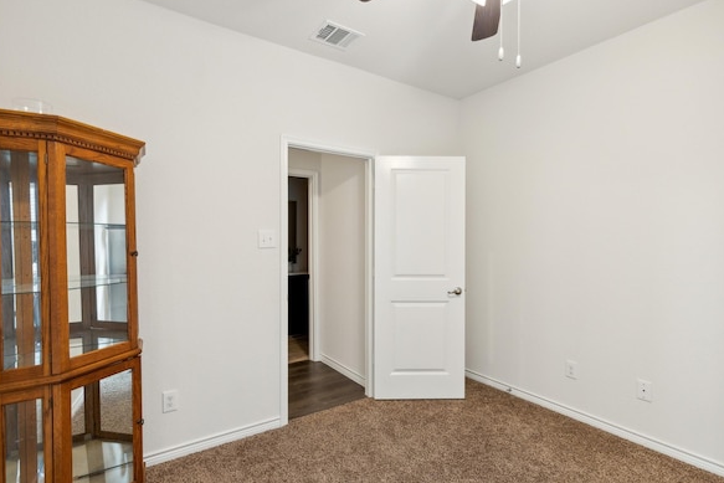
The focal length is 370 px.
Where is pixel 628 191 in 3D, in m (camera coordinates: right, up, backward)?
(1.76, 0.33, -2.43)

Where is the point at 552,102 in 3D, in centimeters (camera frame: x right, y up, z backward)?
(147, 108, -285)

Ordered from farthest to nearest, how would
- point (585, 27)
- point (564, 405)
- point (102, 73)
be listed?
1. point (564, 405)
2. point (585, 27)
3. point (102, 73)

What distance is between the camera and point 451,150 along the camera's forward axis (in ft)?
11.8

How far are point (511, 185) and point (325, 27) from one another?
1928 millimetres

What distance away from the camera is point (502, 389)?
10.5ft

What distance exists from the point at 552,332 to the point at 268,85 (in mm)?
2798

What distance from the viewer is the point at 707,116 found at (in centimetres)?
211

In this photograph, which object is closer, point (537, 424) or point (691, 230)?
point (691, 230)

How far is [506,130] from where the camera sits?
3184 mm

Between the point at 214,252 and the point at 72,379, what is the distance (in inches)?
39.2

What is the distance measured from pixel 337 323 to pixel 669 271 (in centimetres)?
274

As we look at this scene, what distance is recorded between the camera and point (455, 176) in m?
3.06

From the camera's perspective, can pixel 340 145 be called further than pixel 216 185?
Yes

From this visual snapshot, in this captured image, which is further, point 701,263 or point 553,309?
point 553,309

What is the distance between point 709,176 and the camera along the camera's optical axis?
211 cm

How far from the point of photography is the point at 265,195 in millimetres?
2532

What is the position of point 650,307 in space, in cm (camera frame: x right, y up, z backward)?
(183, -42, -234)

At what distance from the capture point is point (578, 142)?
8.85ft

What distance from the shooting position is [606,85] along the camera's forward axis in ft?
8.29

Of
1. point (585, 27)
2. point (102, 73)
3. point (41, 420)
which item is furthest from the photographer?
point (585, 27)

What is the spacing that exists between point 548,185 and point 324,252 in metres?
2.25

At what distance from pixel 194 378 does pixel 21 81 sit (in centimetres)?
182
